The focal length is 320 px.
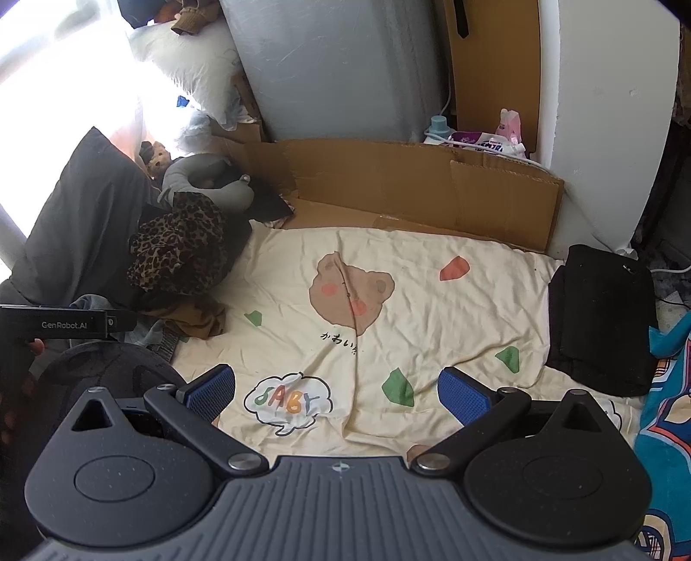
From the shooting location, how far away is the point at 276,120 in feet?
2.58

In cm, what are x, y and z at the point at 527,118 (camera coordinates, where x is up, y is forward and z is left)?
(46.5, 67.7, -48.4)

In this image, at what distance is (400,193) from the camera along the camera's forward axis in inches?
29.11

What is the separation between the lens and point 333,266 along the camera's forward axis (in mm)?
731

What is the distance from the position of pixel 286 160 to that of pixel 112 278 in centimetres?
57.6

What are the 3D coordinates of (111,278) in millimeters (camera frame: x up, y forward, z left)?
(35, 668, 606)

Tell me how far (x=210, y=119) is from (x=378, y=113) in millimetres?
493

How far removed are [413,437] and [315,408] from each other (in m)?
0.18

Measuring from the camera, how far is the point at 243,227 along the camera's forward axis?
2.625ft

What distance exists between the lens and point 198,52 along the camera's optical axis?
24.02 inches

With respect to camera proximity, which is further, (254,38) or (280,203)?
(280,203)

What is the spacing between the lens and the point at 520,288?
579 mm

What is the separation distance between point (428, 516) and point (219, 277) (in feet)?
2.46

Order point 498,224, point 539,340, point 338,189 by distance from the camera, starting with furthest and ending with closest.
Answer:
point 338,189 → point 498,224 → point 539,340

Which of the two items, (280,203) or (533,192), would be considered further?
(280,203)

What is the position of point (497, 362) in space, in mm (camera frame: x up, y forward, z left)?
(-122, 509, -260)

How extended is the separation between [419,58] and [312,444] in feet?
2.74

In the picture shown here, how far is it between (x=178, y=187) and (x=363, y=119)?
517 millimetres

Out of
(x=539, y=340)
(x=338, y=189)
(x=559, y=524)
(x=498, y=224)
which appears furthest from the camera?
(x=338, y=189)

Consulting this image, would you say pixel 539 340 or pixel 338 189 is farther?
pixel 338 189

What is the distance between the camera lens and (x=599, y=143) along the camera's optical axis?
391 mm

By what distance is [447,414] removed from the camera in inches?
18.81

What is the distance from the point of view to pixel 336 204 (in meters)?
0.90
